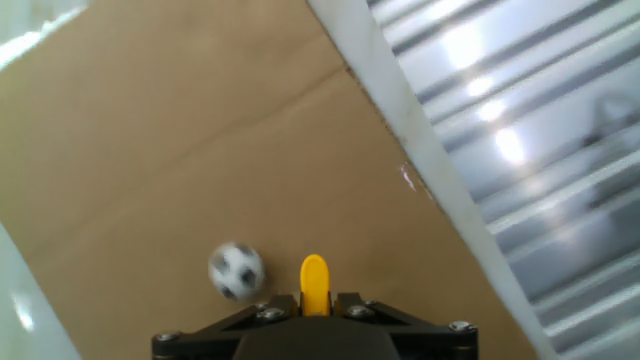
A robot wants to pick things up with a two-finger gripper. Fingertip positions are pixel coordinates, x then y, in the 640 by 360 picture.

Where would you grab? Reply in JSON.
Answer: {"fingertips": [[220, 232], [264, 302]]}

